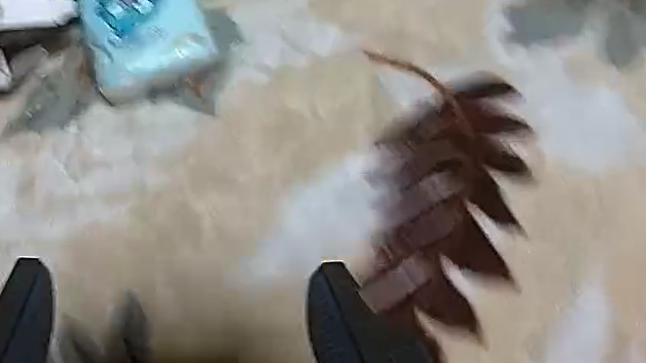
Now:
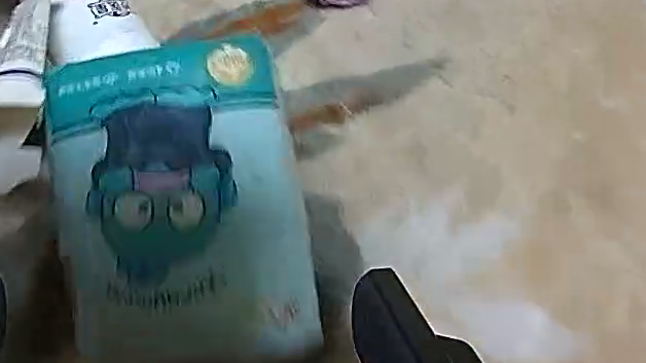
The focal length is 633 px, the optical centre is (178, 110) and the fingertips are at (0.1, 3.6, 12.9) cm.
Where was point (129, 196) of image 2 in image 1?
[115, 3]
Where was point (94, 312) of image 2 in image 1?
[105, 57]
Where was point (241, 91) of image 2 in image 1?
out of view
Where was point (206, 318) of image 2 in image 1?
[159, 48]
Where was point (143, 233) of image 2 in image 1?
[124, 17]
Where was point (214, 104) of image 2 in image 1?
out of view
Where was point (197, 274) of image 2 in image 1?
[152, 30]
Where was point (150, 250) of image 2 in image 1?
[129, 24]
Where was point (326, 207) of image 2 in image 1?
[216, 10]
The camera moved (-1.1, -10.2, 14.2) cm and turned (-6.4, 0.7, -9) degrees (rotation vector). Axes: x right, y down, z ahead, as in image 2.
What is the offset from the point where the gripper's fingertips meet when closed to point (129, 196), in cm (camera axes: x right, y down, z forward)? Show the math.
In image 1: (115, 3)
Lens distortion: small
Corrected for the turn = (115, 3) rotated by (6.4, -0.7, 9) degrees = (129, -81)
Disparity in y = -81 - 196 = -277 px
Pixels from centre = -81 - 110 = -191 px
Depth = (focal length · move down - pixels from centre · move ahead) / disparity = (633 · (-10.2) - (-191) · 14.2) / (-277) = (-6456.6 - (-2712.2)) / (-277) = -3744.4 / (-277) = 13.5 cm
Right of the camera = (x - centre x) · depth / focal length = (129 - 178) · 13.5 / 633 = -1.0 cm
Down from the camera = (y - centre y) · depth / focal length = (196 - 110) · 13.5 / 633 = 1.8 cm
Offset = (right, down, depth) - fingertips = (-1.0, 1.8, 13.5) - (0.1, 3.6, 12.9) = (-1.1, -1.8, 0.6) cm
Would closing now pinch that exact spot? maybe
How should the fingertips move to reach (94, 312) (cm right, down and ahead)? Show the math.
In image 1: (105, 57)
Lens distortion: small
Corrected for the turn = (105, 57) rotated by (6.4, -0.7, 9) degrees = (111, -27)
Disparity in y = -27 - 312 = -339 px
Pixels from centre = -27 - 110 = -137 px
Depth = (focal length · move down - pixels from centre · move ahead) / disparity = (633 · (-10.2) - (-137) · 14.2) / (-339) = (-6456.6 - (-1945.4)) / (-339) = -4511.2 / (-339) = 13.3 cm
Right of the camera ≈ -1.9 cm
Down from the camera ≈ 4.4 cm
Offset = (right, down, depth) - fingertips = (-1.9, 4.4, 13.3) - (0.1, 3.6, 12.9) = (-2.0, 0.8, 0.4) cm
Would closing now pinch that exact spot? yes
